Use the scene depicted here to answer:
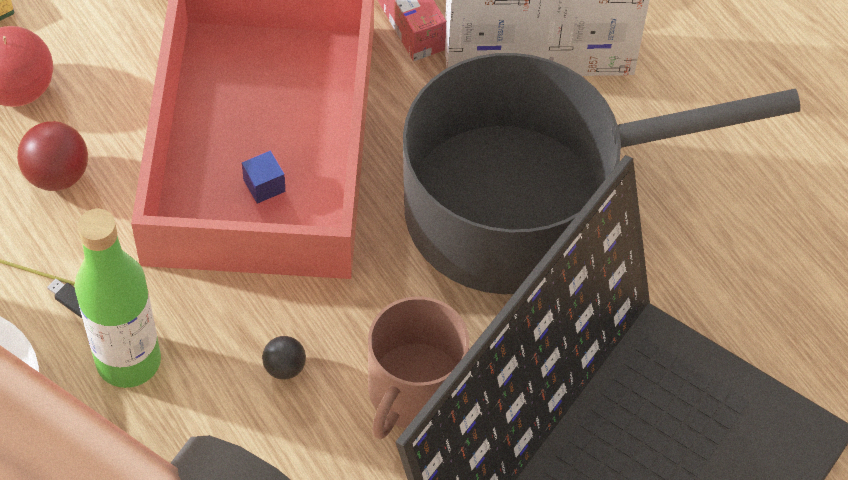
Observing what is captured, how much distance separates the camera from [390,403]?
1595 mm

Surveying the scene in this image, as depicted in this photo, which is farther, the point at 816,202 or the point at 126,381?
the point at 816,202

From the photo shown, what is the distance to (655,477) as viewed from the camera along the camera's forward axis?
163.1cm

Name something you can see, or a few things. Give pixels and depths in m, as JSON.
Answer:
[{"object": "mug", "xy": [411, 355], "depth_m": 1.699}, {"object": "cube", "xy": [263, 177], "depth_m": 1.762}]

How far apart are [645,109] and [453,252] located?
28.7 centimetres

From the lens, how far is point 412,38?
72.94 inches

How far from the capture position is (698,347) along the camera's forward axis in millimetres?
1701

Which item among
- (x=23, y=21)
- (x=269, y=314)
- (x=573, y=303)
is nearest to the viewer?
(x=573, y=303)

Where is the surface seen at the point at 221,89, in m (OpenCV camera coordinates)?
(-0.203, -0.151, 1.853)

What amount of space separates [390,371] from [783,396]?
0.357 meters

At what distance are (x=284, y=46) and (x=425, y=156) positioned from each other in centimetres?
19.7

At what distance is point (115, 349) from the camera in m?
1.616

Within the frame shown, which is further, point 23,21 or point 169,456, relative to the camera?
point 23,21

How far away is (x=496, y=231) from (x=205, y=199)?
31.1 cm

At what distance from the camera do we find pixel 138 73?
186.5 centimetres

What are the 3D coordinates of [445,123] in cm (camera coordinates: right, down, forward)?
(2.1, -11.3, 180.1)

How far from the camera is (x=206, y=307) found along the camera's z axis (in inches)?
67.90

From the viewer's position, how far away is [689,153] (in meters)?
1.830
